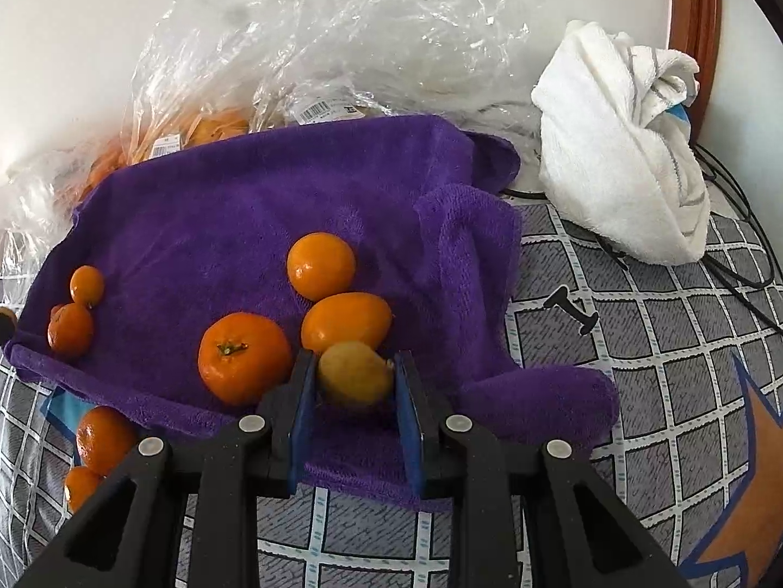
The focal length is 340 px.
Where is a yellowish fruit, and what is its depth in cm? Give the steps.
Location: (353, 372)
Edge pixels: (327, 348), (381, 401)
Apparent size = √((381 − 327)² + (401 − 348)²) = 76 px
Physical size ≈ 2.5 cm
Depth = focal length × physical size / apparent size = 340 × 2.5 / 76 = 11.2 cm
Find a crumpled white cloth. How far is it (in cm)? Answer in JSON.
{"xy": [620, 149], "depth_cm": 12.5}
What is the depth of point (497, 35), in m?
0.215
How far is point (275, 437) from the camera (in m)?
0.074
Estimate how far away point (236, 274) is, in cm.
19.4
